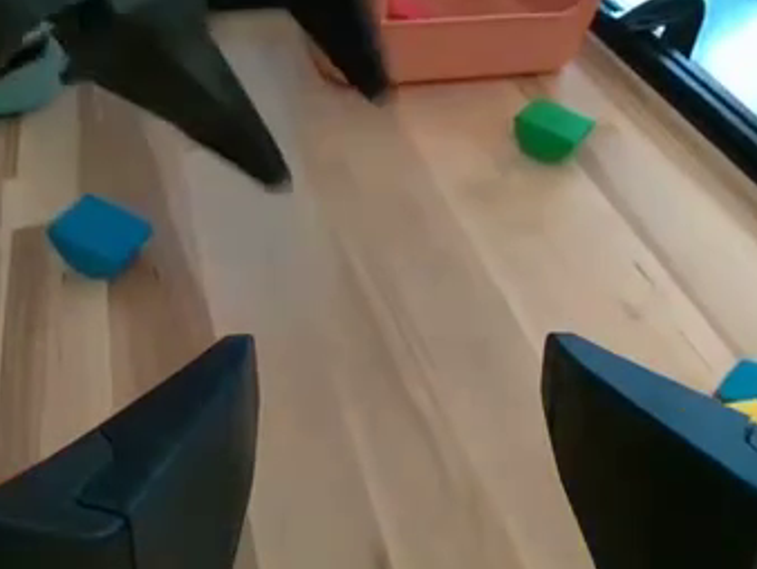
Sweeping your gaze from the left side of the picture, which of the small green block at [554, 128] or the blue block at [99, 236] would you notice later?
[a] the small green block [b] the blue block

a

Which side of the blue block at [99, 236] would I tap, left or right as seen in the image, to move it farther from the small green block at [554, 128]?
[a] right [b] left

a

